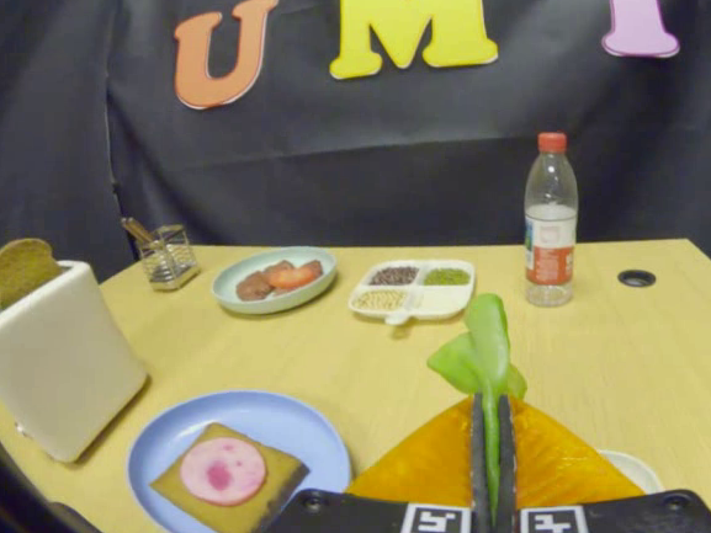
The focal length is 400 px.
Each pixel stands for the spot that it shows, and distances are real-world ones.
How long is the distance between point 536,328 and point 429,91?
56.9cm

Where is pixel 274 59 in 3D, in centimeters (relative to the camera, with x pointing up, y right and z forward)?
(51.7, -23.6, 79.0)

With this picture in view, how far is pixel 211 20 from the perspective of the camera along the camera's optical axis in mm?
795

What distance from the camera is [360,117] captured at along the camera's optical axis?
2.558 ft

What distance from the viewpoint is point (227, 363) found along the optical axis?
1.538 feet

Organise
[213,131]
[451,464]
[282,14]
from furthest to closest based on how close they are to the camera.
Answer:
[213,131]
[282,14]
[451,464]

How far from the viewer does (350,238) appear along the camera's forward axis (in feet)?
2.967

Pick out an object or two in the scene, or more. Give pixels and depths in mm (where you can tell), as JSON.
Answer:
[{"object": "red cap", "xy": [552, 144], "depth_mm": 372}, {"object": "small glass holder", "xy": [168, 254]}, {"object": "blue plate", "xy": [288, 424], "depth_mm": 331}, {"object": "white divided dish", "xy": [413, 288], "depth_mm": 543}, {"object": "white toaster", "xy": [57, 361]}, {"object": "leafy greens", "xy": [479, 353]}]

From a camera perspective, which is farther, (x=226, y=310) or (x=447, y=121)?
(x=447, y=121)

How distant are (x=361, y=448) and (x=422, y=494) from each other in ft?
0.830

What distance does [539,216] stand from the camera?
0.411m

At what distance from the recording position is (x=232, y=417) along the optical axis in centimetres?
35.6

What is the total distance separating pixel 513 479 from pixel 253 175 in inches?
36.73

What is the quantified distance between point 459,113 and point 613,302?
511mm

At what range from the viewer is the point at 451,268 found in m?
0.587

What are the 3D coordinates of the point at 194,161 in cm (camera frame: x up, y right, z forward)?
(28.4, -45.3, 95.3)

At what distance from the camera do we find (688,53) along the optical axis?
17.82 inches

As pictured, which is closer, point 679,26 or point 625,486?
point 625,486
